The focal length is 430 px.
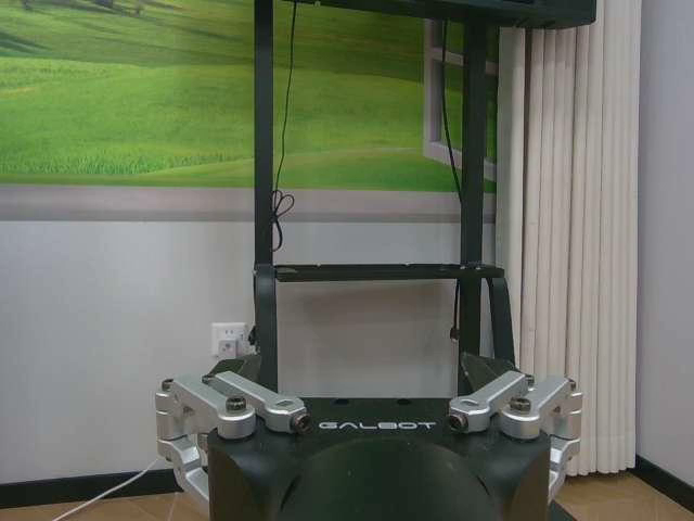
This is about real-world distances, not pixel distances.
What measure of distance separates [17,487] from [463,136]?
136.0 cm

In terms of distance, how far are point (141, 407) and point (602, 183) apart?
4.200 ft

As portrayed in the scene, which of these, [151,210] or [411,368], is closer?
[151,210]

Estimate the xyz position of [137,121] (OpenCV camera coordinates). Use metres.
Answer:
(-0.485, -0.338, 0.992)

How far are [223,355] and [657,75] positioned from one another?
1289mm

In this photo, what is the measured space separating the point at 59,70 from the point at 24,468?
93.3 cm

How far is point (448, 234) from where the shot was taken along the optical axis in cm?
115.8

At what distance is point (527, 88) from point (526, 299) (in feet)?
1.72

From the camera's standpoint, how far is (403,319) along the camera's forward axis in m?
1.15

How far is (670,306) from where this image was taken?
104.7 cm

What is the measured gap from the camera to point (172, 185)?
1.02 meters

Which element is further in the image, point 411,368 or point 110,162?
point 411,368

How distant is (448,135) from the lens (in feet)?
3.69

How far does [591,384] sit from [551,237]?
404mm

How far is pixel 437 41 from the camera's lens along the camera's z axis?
1113mm

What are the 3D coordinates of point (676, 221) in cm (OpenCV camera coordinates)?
(81.3, -10.4, 102.5)

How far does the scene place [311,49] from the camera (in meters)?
1.05

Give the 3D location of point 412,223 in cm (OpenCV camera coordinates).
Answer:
(18.7, -11.0, 113.5)

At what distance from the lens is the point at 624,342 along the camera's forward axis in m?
1.10

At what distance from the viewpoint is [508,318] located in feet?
3.05
